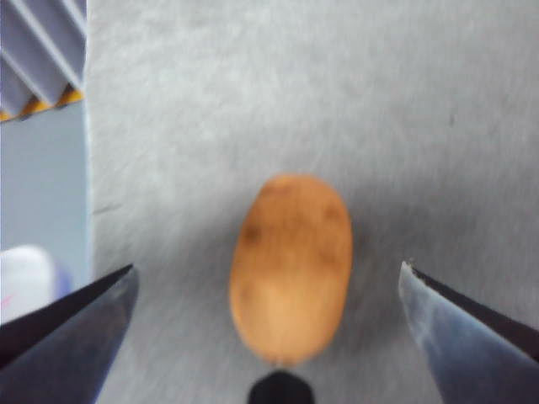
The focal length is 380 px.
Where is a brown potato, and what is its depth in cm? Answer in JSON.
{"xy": [292, 256], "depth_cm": 16.6}
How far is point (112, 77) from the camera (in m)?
0.32
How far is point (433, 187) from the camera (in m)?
0.24
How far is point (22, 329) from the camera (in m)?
0.08
